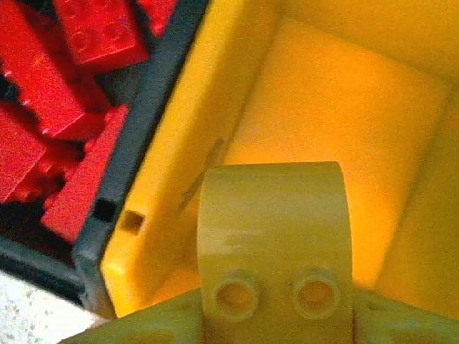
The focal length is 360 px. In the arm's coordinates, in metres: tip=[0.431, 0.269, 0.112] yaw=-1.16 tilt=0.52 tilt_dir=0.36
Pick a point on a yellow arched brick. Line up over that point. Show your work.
Yellow arched brick: pixel (274, 235)
Where the gripper would land: (280, 307)
Gap right in the picture ≈ -0.002 m
Gap up in the picture ≈ 0.020 m
Picture right, in the arm's axes = (cos(yaw), sin(yaw)) = (cos(-1.16), sin(-1.16)) = (0.399, -0.917)
Picture up, in the arm's axes = (-sin(yaw), cos(yaw)) = (0.917, 0.399)
Move = gap right × picture right + gap up × picture up = -0.002 × (0.399, -0.917) + 0.020 × (0.917, 0.399) = (0.018, 0.010) m
Goal = tip + move = (0.431, 0.269) + (0.018, 0.010) = (0.449, 0.279) m
Distance to move = √(0.018² + 0.010²) = 0.021 m
Lined up already (within 0.02 m)? 0.021 ≥ 0.02, so no
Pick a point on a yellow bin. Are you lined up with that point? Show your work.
Yellow bin: pixel (341, 103)
Where the gripper would land: (280, 307)
Gap right in the picture ≈ 0.036 m
Gap up in the picture ≈ 0.077 m
Picture right, in the arm's axes = (cos(yaw), sin(yaw)) = (cos(-1.16), sin(-1.16)) = (0.399, -0.917)
Picture up, in the arm's axes = (-sin(yaw), cos(yaw)) = (0.917, 0.399)
Move = gap right × picture right + gap up × picture up = 0.036 × (0.399, -0.917) + 0.077 × (0.917, 0.399) = (0.085, -0.002) m
Goal = tip + move = (0.431, 0.269) + (0.085, -0.002) = (0.516, 0.267) m
Distance to move = √(0.085² + (-0.002)²) = 0.085 m
Lined up (within 0.02 m)? 0.085 ≥ 0.02, so no
